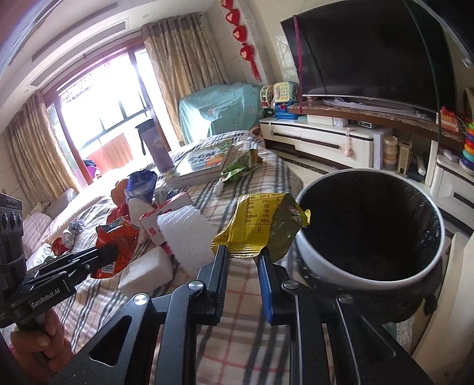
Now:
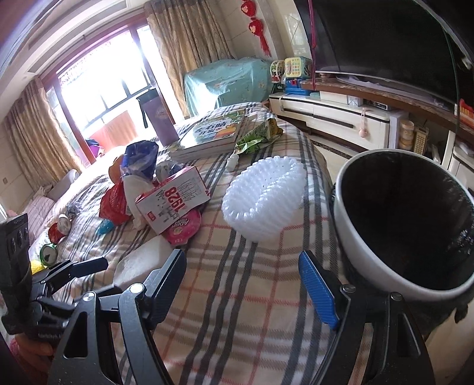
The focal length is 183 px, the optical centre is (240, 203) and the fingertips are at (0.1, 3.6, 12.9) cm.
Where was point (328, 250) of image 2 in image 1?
[286, 253]
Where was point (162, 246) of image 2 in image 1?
[161, 254]
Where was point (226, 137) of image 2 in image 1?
[214, 166]
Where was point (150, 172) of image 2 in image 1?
[150, 197]
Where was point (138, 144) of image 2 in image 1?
[140, 172]
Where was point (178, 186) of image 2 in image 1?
[173, 208]
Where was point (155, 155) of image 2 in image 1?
[155, 183]
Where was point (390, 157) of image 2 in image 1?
[352, 175]
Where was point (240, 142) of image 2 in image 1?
[225, 170]
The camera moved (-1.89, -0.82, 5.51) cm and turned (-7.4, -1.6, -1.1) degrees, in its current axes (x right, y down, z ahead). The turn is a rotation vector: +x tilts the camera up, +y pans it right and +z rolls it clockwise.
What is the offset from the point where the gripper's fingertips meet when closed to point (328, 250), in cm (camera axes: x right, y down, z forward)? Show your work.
Same point in image 1: (286, 253)
Lens distortion: too large to triangulate
Estimated depth ≈ 13.6 cm
Right of the camera ≈ 7.3 cm
Down from the camera ≈ 3.9 cm
Offset = (right, down, depth) − fingertips = (7.3, 3.9, 13.6) − (0.1, 3.6, 12.9) = (7.2, 0.3, 0.7) cm
Would closing now pinch that exact spot? no
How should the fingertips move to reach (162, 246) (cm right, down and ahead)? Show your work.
Same point in image 1: (161, 254)
Lens distortion: too large to triangulate
Estimated depth ≈ 16.9 cm
Right of the camera ≈ -7.9 cm
Down from the camera ≈ 4.4 cm
Offset = (right, down, depth) − fingertips = (-7.9, 4.4, 16.9) − (0.1, 3.6, 12.9) = (-8.0, 0.8, 4.0) cm
Would closing now pinch that exact spot? no
